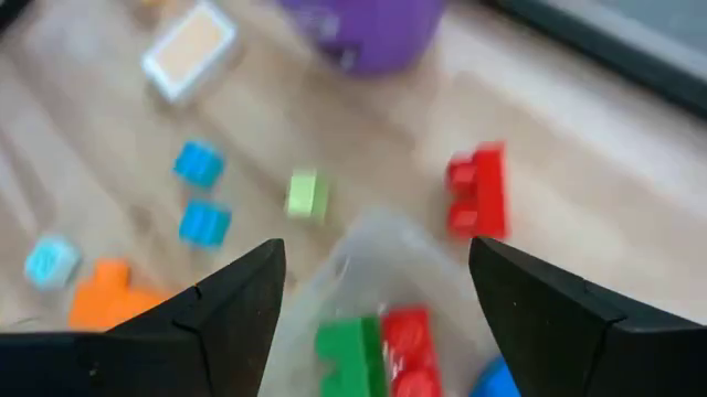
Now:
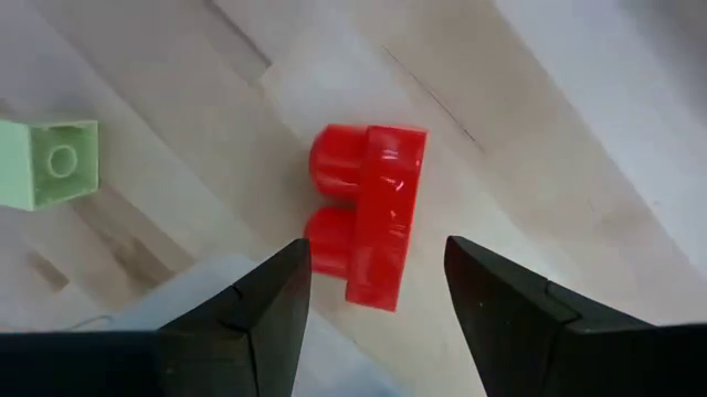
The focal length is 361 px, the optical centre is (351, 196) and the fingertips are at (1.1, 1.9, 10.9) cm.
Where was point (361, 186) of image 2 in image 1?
[477, 178]
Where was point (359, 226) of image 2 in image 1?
[480, 195]
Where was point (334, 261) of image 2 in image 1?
[468, 220]
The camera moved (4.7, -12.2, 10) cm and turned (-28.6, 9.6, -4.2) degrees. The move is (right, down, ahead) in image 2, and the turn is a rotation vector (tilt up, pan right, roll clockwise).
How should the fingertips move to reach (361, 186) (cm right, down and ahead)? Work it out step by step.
Match in image 1: (477, 178)
Lens distortion: small
Corrected for the turn = (477, 178) rotated by (28.6, -9.6, 4.2) degrees = (434, -10)
Parallax in y = -10 - 186 = -196 px
Pixels from centre = -10 - 196 = -206 px
Depth = (focal length × move down - pixels from centre × move ahead) / parallax = (361 × (-12.2) - (-206) × 10) / (-196) = (-4404.2 - (-2060)) / (-196) = -2344.2 / (-196) = 12.0 cm
Right of the camera = (x - centre x) × depth / focal length = (361 - 351) × 12.0 / 361 = 0.3 cm
Down from the camera = (y - centre y) × depth / focal length = (186 - 196) × 12.0 / 361 = -0.3 cm
Offset = (right, down, depth) - fingertips = (0.3, -0.3, 12.0) - (1.1, 1.9, 10.9) = (-0.8, -2.2, 1.1) cm
Would closing now pinch that exact spot? no
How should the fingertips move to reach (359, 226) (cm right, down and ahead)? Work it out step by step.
Match in image 1: (480, 195)
Lens distortion: small
Corrected for the turn = (480, 195) rotated by (28.6, -9.6, 4.2) degrees = (433, 11)
Parallax in y = 11 - 226 = -215 px
Pixels from centre = 11 - 196 = -185 px
Depth = (focal length × move down - pixels from centre × move ahead) / parallax = (361 × (-12.2) - (-185) × 10) / (-215) = (-4404.2 - (-1850)) / (-215) = -2554.2 / (-215) = 11.9 cm
Right of the camera = (x - centre x) × depth / focal length = (359 - 351) × 11.9 / 361 = 0.3 cm
Down from the camera = (y - centre y) × depth / focal length = (226 - 196) × 11.9 / 361 = 1.0 cm
Offset = (right, down, depth) - fingertips = (0.3, 1.0, 11.9) - (1.1, 1.9, 10.9) = (-0.8, -0.9, 1.0) cm
Would closing now pinch that exact spot? maybe
